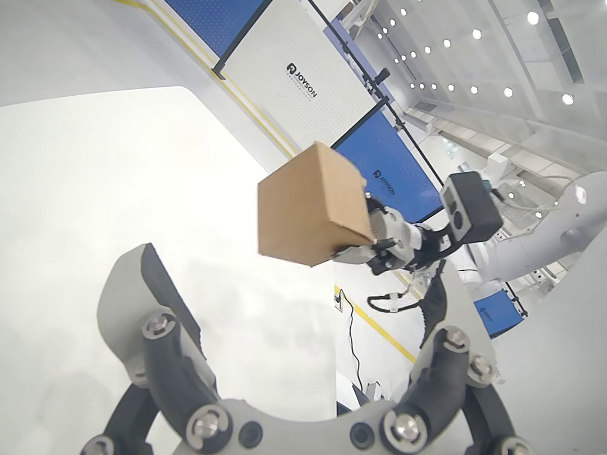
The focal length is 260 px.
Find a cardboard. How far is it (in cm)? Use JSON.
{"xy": [311, 206], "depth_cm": 21.5}
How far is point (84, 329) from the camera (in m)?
0.222
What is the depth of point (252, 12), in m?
2.349
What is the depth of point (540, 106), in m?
4.656
